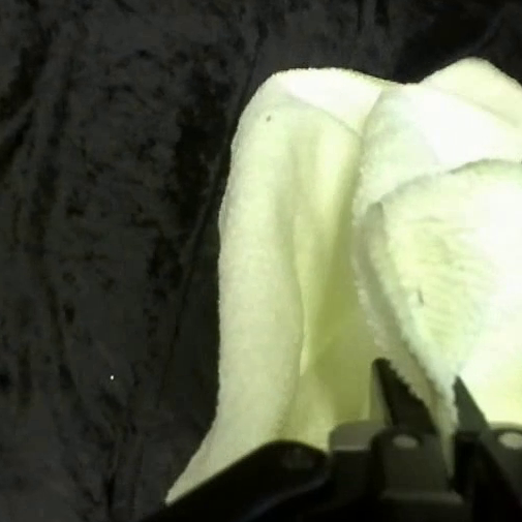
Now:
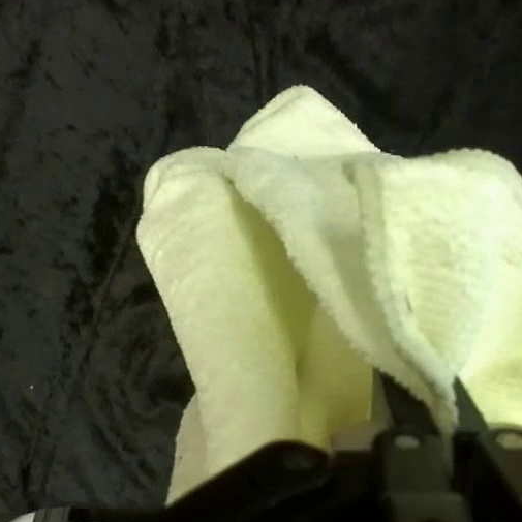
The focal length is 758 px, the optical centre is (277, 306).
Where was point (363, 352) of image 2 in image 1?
moved
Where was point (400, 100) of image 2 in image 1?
out of view
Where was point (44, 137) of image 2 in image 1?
[113, 68]
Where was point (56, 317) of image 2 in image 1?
[136, 288]
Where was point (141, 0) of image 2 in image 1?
out of view
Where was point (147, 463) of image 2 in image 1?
hidden
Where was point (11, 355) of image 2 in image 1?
[86, 340]
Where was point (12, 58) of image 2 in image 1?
out of view
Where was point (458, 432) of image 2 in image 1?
on the gripper
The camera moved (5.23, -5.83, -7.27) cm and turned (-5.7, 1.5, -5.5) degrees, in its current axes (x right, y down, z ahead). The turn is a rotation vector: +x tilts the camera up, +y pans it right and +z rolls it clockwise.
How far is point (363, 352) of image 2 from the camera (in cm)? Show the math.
Same point in image 1: it moved, so can't triangulate
Depth ≈ 15.4 cm
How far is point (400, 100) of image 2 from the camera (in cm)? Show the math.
Same point in image 1: out of view, so can't triangulate
Depth ≈ 39.0 cm
